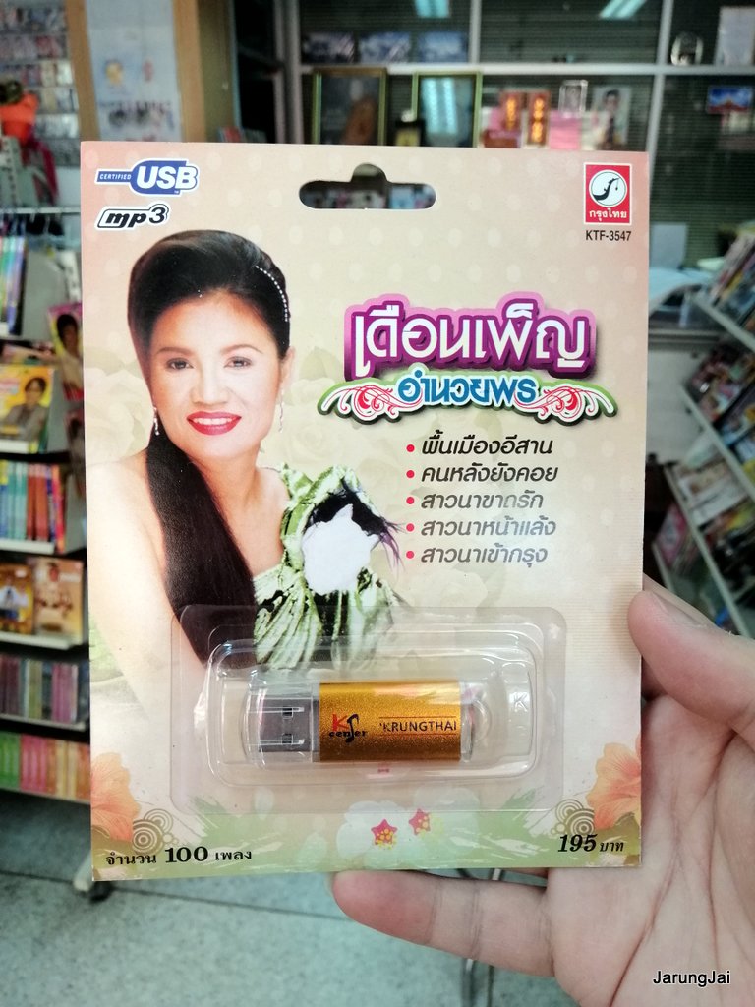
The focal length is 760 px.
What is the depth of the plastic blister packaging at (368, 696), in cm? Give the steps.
Edge pixels: (171, 709), (562, 709)
True size ~ 8.9 cm
Size in pixels = 562 - 171 = 391 px
Depth = focal length * true size / size in pixels = 760 * 8.9 / 391 = 17.3 cm
